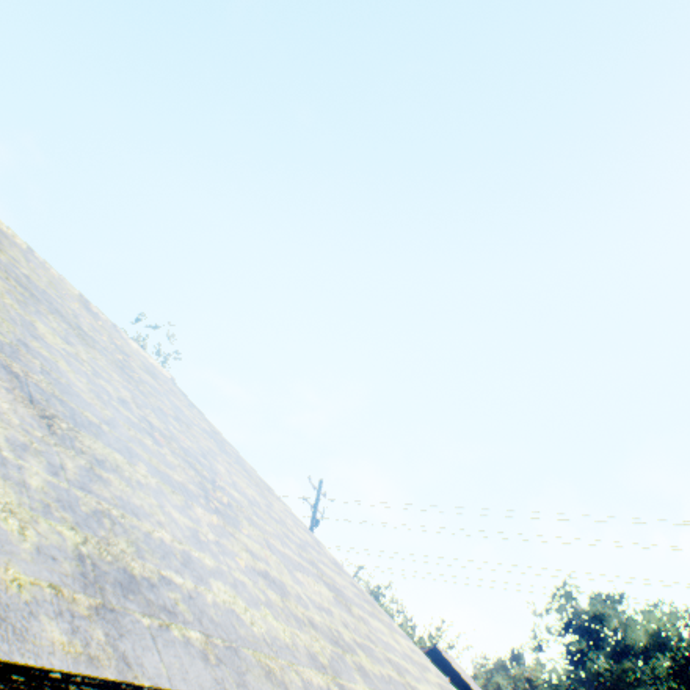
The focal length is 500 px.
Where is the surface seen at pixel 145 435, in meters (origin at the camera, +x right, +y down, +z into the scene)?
(-1.74, 0.79, 4.16)

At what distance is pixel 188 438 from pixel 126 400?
141 centimetres

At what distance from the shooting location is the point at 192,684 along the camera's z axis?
181 cm

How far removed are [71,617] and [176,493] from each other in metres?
2.14

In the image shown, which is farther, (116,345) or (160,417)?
(116,345)

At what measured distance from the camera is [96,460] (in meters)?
2.75

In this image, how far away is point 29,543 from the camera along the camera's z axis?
1.62 metres

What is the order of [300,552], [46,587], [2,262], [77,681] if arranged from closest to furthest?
[77,681] < [46,587] < [2,262] < [300,552]

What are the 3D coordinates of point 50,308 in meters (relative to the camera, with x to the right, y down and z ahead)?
(-3.08, -0.37, 4.98)

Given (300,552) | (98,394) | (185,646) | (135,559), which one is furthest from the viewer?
(300,552)

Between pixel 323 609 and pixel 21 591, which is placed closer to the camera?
pixel 21 591

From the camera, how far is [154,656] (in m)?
1.74

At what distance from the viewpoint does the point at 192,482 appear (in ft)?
14.0

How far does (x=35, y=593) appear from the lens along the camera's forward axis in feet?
4.76

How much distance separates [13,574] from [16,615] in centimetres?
16

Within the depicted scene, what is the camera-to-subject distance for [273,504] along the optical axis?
7586 mm

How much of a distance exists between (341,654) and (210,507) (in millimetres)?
1582

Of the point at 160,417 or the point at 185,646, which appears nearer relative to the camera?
the point at 185,646

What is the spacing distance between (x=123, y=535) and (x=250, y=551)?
2.02m

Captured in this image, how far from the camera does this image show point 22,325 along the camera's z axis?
3.61 meters

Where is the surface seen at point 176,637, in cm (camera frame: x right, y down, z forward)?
(-70, 121, 198)

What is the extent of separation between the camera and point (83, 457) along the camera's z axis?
263cm

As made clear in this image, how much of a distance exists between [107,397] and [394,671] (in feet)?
13.6
